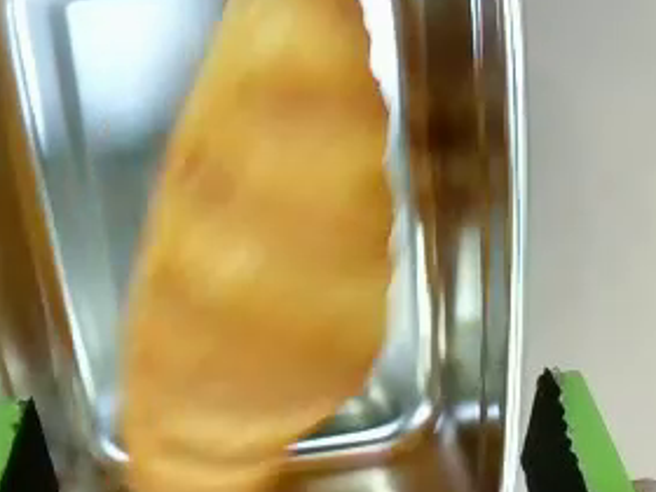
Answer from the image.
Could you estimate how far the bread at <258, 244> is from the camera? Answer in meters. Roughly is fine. 0.17 m
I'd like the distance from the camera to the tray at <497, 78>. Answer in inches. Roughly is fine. 7 in
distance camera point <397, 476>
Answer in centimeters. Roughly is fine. 25 cm
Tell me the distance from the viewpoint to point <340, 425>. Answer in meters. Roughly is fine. 0.26 m
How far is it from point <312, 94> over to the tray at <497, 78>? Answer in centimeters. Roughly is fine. 4 cm
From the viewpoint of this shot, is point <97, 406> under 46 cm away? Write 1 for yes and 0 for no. 1
